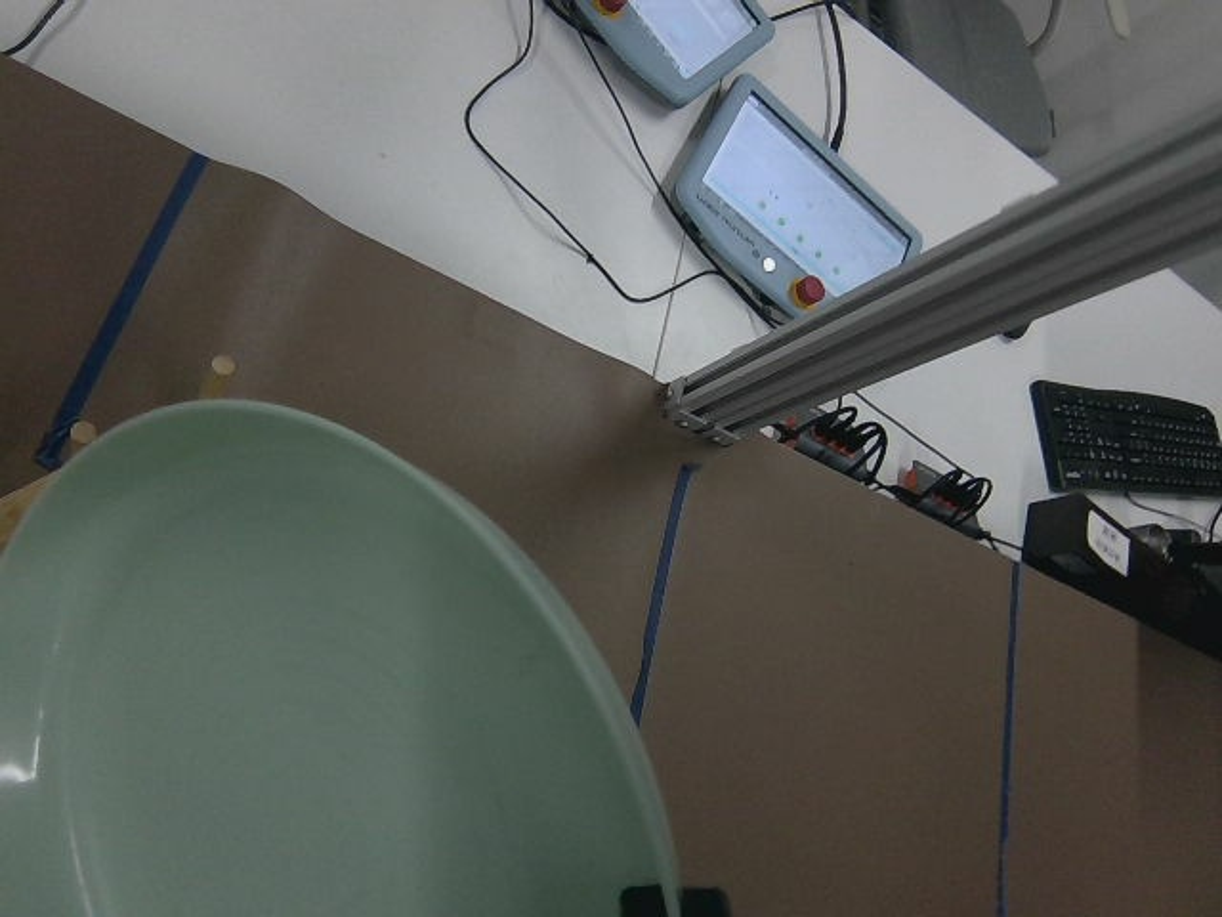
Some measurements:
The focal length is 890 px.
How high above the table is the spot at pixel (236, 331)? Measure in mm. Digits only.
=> 0
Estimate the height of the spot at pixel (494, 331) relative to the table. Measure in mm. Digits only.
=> 0
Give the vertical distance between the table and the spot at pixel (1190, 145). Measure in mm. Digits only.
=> 397
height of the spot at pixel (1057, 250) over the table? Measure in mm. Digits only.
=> 326
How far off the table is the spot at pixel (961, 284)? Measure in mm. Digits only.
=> 278
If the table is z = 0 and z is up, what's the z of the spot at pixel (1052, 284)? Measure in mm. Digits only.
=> 313
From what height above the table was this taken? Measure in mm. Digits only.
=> 556
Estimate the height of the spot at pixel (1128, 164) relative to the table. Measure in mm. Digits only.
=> 371
